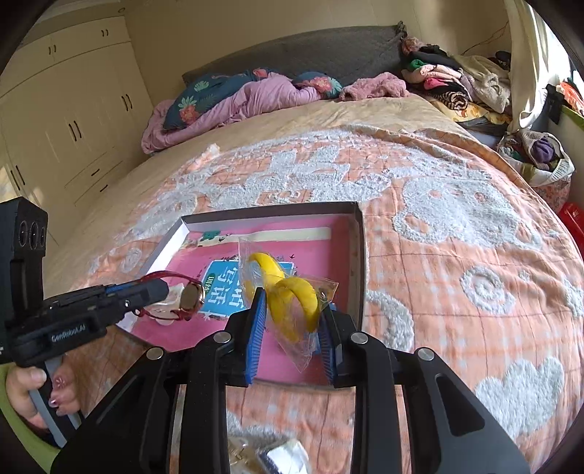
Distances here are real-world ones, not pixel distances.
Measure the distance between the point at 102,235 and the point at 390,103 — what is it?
1.349 metres

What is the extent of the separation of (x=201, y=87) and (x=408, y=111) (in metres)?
1.296

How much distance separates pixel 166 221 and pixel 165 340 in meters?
0.306

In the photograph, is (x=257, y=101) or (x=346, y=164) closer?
(x=346, y=164)

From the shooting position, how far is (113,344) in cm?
22.8

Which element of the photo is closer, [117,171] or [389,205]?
[389,205]

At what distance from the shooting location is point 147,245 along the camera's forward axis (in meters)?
0.384

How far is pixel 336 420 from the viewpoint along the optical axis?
5.38 inches

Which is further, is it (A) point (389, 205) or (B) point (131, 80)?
(B) point (131, 80)

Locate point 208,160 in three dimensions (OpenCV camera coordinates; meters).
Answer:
(-0.287, -0.279, 0.718)

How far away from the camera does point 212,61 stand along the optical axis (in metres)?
1.612

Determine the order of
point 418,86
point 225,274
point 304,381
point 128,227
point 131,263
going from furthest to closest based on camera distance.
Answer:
point 418,86, point 128,227, point 131,263, point 225,274, point 304,381

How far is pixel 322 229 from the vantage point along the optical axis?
0.307 m

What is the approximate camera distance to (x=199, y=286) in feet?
0.680

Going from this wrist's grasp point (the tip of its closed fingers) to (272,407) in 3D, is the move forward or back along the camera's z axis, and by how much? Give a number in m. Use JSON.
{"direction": "forward", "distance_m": 0.029}

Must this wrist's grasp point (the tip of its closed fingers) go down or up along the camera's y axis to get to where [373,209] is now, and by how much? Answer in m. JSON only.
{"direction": "up", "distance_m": 0.082}

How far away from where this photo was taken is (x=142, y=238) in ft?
1.390

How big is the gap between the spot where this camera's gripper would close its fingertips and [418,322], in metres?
0.134

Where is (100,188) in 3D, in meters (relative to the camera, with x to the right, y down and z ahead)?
(-1.955, -0.531, 1.654)

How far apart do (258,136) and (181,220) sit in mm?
591

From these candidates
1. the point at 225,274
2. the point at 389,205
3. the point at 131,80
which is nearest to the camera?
the point at 225,274

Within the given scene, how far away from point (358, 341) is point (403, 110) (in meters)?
1.067

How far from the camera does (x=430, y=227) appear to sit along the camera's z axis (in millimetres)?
263

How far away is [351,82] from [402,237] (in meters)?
1.751

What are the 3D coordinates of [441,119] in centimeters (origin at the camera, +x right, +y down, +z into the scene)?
(57.1, -45.6, 61.2)

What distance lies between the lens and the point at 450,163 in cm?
37.7

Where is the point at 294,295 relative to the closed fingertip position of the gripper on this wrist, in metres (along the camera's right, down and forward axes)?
(0.001, -0.007, -0.014)
